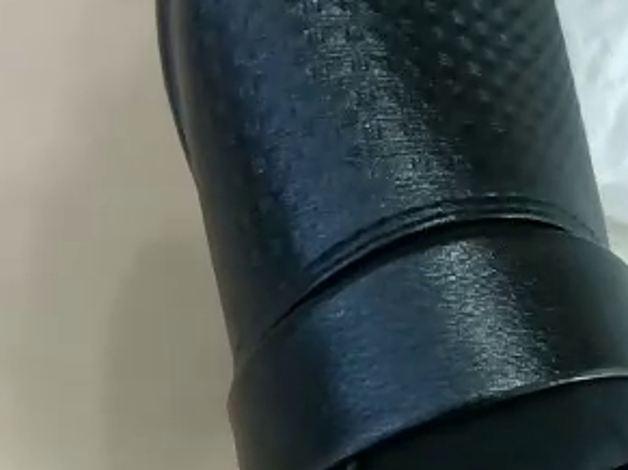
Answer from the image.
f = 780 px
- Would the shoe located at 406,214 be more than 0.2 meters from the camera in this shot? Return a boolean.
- false
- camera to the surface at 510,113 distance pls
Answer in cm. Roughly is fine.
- 12 centimeters
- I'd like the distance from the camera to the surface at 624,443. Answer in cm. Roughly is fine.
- 9 centimeters
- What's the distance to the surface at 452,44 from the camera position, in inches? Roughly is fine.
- 5 inches
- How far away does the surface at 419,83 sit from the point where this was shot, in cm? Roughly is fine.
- 11 centimeters
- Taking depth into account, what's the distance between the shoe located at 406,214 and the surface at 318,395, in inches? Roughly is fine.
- 1 inch
